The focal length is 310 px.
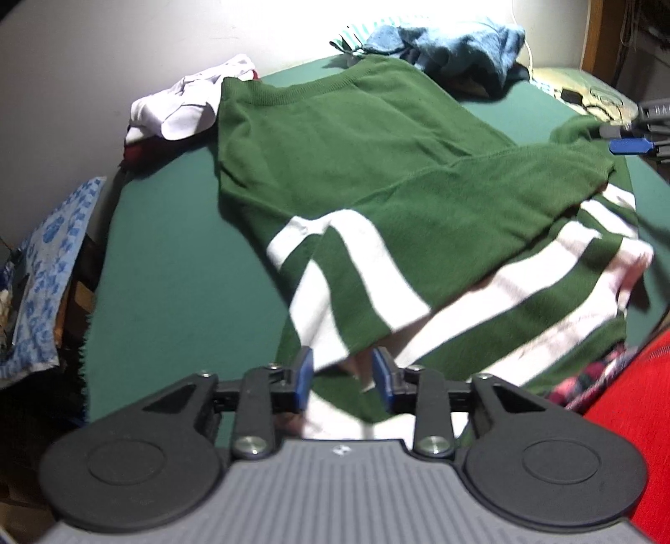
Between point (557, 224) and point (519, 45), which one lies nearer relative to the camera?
point (557, 224)

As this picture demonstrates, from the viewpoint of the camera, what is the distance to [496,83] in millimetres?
393

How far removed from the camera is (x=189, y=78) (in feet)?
1.474

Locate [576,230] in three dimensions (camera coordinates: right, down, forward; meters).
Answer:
(0.210, -0.043, 0.223)

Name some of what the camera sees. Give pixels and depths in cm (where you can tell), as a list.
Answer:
- blue-patterned cloth [50,268]
- blue sweater [457,46]: 34.8 cm
- green bed [168,268]: 30.0 cm
- green sweater [369,155]: 33.7 cm
- white garment [180,109]: 40.9 cm

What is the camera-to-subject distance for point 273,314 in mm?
249

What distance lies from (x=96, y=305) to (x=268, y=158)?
287 millimetres

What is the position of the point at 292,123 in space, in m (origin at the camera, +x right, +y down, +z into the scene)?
(-0.075, -0.223, 0.408)

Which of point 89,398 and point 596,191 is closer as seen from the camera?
point 89,398

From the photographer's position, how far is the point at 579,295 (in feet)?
0.636

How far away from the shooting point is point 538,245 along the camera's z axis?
8.98 inches

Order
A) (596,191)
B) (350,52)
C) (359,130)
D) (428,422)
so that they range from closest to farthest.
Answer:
1. (428,422)
2. (596,191)
3. (359,130)
4. (350,52)

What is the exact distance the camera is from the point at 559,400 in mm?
146

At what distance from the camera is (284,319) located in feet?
0.801

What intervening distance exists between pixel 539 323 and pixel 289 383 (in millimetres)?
184

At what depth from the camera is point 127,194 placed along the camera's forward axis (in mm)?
412

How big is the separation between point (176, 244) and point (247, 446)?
0.319 metres

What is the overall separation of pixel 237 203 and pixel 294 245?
113 millimetres
